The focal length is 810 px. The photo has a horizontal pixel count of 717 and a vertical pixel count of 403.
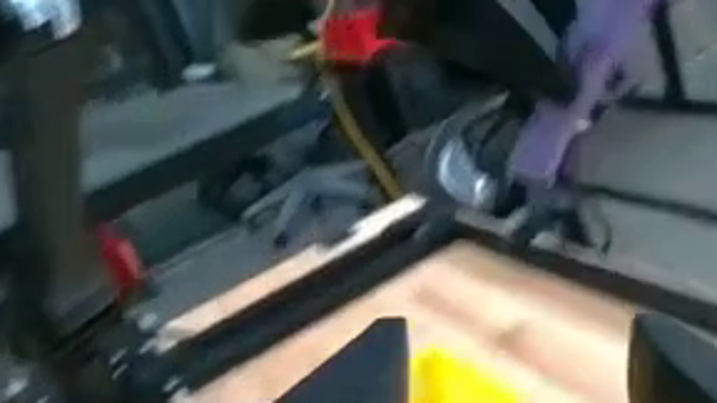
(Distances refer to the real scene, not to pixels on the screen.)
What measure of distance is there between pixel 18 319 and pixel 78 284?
5.7 cm

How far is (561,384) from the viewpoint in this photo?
550 mm

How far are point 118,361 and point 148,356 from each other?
3.1cm

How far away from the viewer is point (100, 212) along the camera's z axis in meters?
1.08

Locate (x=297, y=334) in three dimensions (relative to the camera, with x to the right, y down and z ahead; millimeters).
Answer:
(-55, 126, 773)

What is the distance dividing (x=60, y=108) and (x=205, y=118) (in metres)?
0.69

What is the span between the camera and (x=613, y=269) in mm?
637

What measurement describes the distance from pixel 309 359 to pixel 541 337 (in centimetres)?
21.7

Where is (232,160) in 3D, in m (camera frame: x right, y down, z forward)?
(-0.171, -0.057, 1.157)

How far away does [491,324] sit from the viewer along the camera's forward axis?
66.1 centimetres

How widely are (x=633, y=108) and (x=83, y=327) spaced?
3423 millimetres

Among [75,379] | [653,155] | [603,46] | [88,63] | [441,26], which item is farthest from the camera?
[653,155]

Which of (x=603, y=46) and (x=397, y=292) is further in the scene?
(x=397, y=292)

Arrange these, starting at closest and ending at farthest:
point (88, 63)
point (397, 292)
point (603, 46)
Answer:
point (603, 46) → point (88, 63) → point (397, 292)

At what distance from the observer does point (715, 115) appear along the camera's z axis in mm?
3267

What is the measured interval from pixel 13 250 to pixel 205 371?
204 mm

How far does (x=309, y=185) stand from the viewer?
3.76m

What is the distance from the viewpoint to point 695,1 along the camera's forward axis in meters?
4.95

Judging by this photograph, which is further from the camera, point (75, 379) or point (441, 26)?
point (75, 379)

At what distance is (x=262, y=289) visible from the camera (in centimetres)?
90.6

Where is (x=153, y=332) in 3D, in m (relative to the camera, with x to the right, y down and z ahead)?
(-0.190, 0.123, 0.782)

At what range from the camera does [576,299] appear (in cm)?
64.3

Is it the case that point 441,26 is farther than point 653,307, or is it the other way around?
point 653,307
